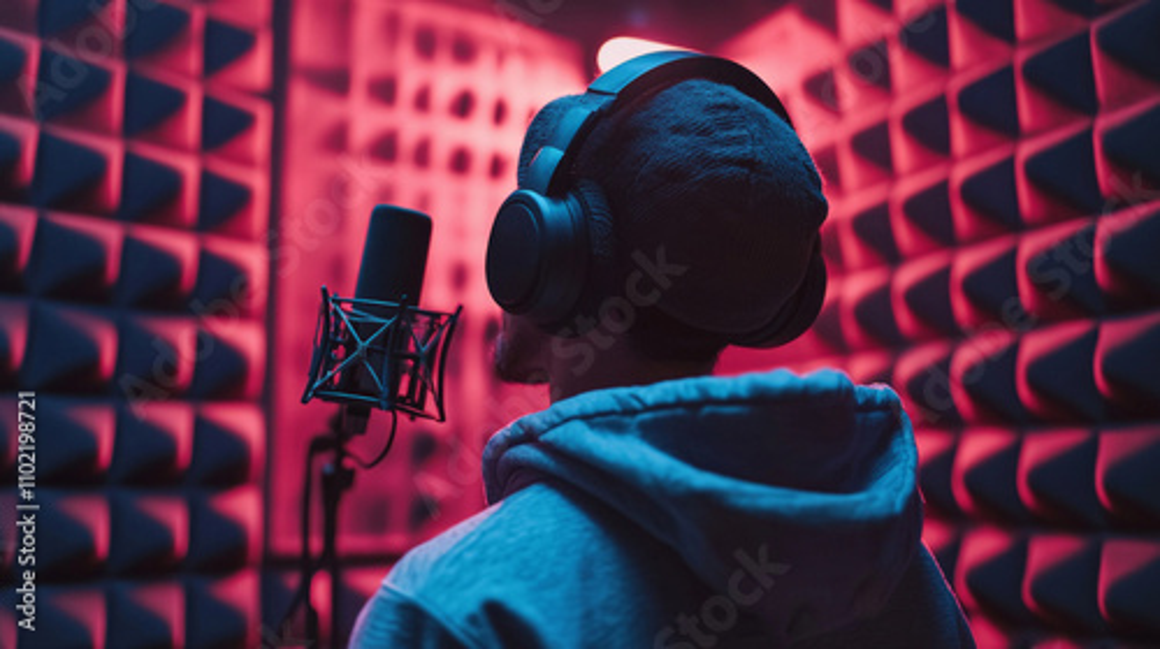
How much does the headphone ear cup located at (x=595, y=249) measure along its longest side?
about 87 millimetres

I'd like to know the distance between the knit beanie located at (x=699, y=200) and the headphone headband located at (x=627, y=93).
about 92 millimetres

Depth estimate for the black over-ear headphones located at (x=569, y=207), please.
about 591 millimetres

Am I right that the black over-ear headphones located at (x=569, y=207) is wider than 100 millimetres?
yes

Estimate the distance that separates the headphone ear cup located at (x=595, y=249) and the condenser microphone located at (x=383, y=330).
about 308 millimetres

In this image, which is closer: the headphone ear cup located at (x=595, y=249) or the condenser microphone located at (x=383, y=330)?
the headphone ear cup

